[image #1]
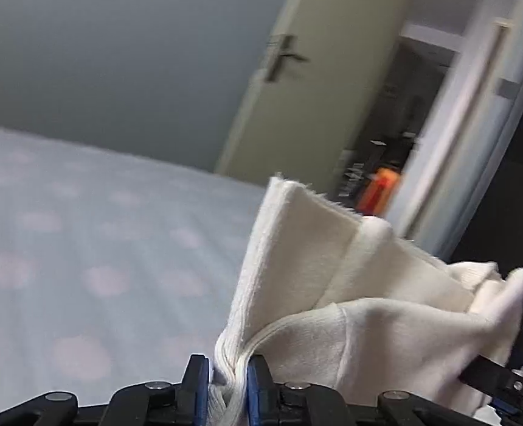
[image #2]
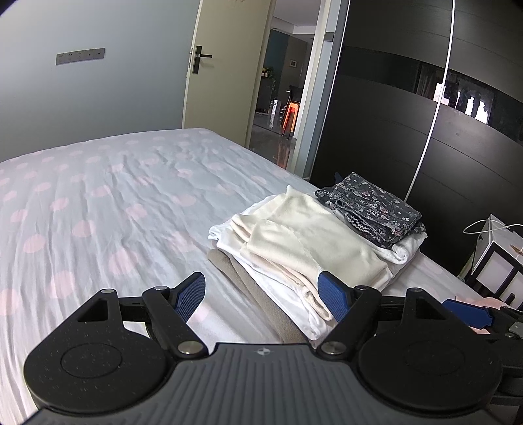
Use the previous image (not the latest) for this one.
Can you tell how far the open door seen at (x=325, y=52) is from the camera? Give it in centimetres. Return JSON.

{"estimate_cm": 223}

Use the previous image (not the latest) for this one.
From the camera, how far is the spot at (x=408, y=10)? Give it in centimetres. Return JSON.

{"estimate_cm": 242}

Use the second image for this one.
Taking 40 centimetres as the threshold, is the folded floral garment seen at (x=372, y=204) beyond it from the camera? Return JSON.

{"estimate": true}

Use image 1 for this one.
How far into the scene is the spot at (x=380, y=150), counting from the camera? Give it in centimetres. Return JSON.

{"estimate_cm": 449}

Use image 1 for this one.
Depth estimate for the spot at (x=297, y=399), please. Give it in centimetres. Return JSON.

{"estimate_cm": 10}

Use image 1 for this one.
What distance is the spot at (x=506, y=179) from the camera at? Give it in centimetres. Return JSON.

{"estimate_cm": 187}

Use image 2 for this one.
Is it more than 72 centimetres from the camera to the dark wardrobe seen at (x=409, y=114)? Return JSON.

{"estimate": true}

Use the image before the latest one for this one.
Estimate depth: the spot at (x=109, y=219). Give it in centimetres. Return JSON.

{"estimate_cm": 86}

